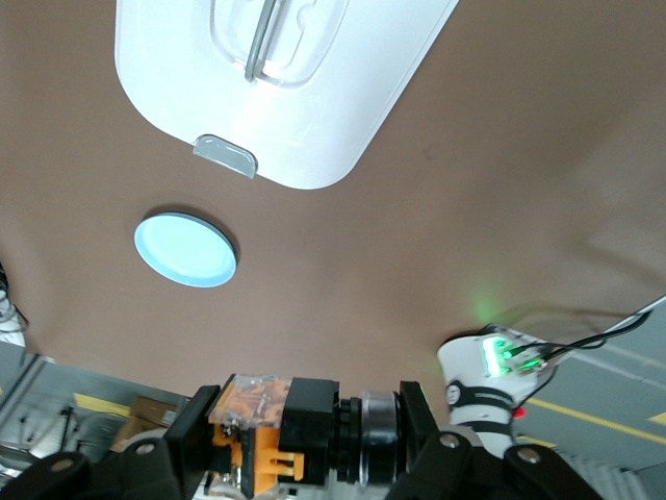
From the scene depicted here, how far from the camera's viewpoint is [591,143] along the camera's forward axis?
0.52 metres

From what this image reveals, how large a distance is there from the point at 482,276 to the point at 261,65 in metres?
0.54

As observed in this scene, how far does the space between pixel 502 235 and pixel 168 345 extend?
33.21 inches

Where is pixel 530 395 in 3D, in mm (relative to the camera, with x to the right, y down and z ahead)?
(387, 285, 793)

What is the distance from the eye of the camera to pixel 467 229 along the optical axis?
64.8 cm

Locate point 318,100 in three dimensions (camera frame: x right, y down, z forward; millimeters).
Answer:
(-14, -135, 358)

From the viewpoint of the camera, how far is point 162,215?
69.0 cm

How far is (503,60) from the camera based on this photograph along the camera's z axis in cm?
46.1

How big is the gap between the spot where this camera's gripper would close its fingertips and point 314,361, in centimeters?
87.7

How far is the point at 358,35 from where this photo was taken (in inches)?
12.51

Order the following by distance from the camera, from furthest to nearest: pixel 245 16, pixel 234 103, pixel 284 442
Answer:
pixel 234 103 > pixel 245 16 > pixel 284 442

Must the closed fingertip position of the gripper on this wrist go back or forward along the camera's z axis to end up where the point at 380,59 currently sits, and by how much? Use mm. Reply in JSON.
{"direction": "forward", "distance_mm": 165}

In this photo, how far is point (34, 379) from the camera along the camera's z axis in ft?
3.79

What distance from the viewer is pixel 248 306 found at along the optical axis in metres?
0.87

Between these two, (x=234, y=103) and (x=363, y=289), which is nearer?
(x=234, y=103)

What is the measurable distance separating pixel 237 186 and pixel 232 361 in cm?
59.0

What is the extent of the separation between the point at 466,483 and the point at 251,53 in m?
0.34

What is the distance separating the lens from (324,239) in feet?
2.29

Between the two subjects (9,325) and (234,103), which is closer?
(234,103)

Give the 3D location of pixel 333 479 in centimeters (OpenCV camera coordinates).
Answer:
(-0.1, 11.3, 19.9)

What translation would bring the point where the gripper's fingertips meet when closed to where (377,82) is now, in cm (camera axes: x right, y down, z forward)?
(4.7, -20.4, 17.9)

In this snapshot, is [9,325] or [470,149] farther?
[9,325]

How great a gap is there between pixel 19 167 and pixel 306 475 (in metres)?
0.77

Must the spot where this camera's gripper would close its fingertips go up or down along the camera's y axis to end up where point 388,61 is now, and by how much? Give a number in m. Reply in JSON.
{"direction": "up", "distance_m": 0.216}

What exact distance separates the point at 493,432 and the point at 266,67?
0.68 m

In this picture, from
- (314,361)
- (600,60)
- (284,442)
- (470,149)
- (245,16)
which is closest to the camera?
(284,442)

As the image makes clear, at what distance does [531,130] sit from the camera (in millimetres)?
517
